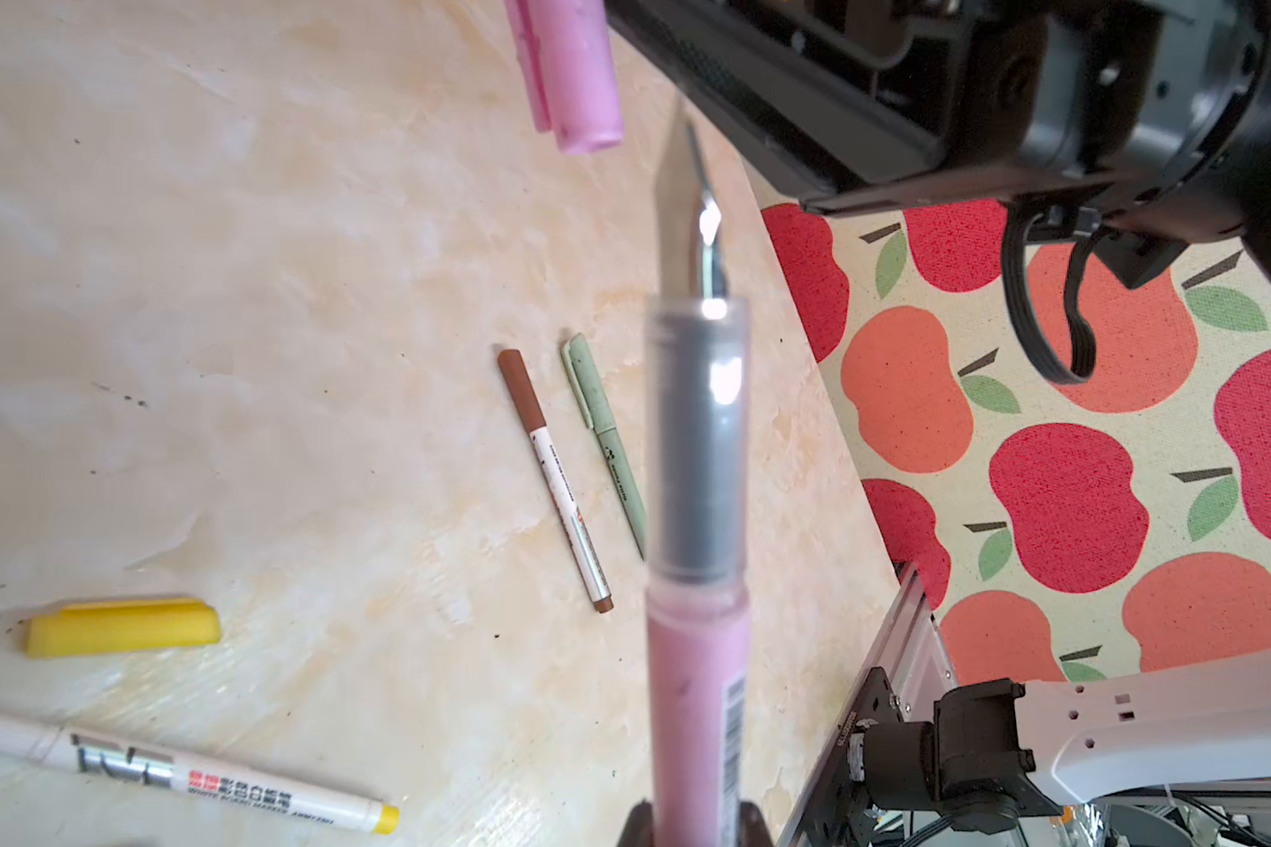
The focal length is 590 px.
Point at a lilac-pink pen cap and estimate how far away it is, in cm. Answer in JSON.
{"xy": [554, 68], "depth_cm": 10.2}
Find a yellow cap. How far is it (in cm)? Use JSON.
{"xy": [94, 625], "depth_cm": 16.9}
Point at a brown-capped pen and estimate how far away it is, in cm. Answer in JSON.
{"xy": [512, 366], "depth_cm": 31.9}
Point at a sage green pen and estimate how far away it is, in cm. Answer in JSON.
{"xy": [577, 356], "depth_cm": 35.9}
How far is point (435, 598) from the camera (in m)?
0.260
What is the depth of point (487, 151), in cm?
35.6
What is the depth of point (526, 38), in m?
0.103
